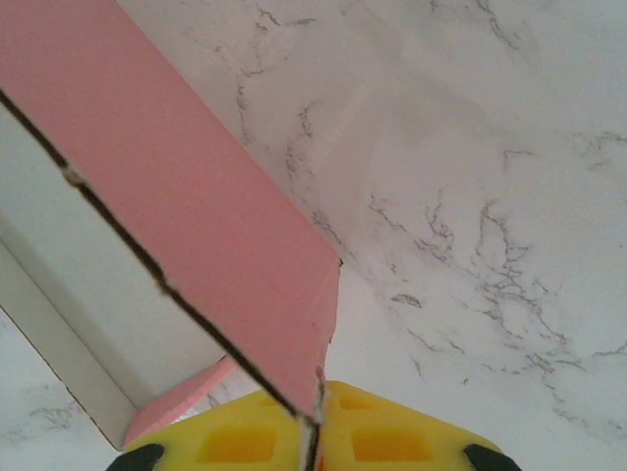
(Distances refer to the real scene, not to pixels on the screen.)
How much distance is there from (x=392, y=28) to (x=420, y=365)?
16.8cm

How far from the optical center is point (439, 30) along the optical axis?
217mm

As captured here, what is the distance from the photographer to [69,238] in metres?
0.230

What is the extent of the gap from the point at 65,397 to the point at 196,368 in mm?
73

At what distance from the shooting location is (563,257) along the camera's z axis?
212mm

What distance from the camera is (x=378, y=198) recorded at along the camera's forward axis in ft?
0.719

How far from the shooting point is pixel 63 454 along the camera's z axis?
23.1 centimetres

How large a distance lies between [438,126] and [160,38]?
150mm

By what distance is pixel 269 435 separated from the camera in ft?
0.235

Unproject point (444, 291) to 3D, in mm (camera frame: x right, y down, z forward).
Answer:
(64, 27, 217)

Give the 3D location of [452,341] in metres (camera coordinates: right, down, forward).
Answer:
(0.068, 0.052, 0.216)

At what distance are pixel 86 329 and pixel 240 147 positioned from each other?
12.5cm

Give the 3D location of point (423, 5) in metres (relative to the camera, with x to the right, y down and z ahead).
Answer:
(0.055, -0.115, 0.217)

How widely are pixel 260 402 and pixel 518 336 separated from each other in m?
0.175

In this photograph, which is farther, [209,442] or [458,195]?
[458,195]

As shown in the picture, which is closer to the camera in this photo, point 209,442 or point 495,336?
point 209,442

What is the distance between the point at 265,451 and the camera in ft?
0.237

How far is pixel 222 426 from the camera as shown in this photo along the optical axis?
7.1cm

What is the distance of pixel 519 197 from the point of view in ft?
0.702
